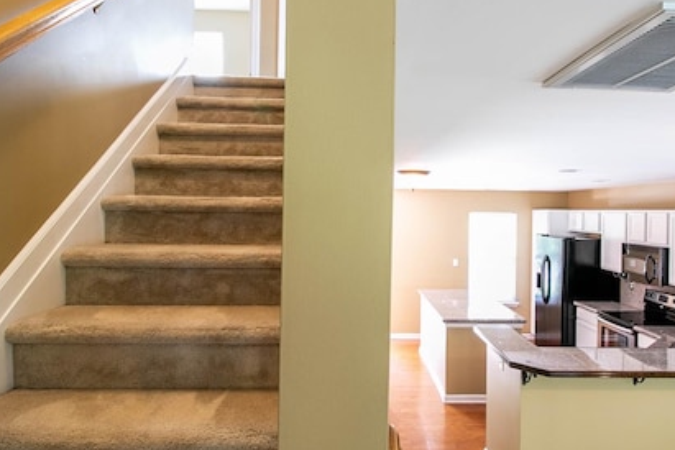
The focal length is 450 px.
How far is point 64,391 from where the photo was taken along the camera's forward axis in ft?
4.15

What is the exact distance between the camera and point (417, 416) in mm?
4585

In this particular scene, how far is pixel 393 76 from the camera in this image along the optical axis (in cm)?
56

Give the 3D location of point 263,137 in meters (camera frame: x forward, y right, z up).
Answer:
(2.14, -0.34, 0.41)

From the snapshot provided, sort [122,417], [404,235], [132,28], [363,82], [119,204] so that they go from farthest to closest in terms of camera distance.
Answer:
[404,235]
[132,28]
[119,204]
[122,417]
[363,82]

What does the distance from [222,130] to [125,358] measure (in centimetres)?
120

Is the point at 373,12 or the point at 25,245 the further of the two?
the point at 25,245

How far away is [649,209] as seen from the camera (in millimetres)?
5042

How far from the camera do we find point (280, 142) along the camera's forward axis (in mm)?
2153

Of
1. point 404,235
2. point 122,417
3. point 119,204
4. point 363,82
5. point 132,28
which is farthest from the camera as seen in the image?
point 404,235

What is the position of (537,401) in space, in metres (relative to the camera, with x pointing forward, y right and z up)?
(2.91, 1.36, -1.19)

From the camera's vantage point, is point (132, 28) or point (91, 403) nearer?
point (91, 403)

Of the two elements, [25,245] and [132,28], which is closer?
[25,245]

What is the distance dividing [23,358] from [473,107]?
1.77m

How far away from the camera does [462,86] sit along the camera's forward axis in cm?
158

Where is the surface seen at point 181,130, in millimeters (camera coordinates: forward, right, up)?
(2179, -724, 446)

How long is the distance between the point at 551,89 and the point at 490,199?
19.4 ft

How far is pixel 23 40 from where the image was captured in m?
1.18

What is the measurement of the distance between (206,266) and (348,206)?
1009 mm

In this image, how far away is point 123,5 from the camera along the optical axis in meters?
2.03

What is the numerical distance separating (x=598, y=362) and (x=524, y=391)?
0.58 metres

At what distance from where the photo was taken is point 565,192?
723 centimetres

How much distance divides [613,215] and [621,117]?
12.9ft
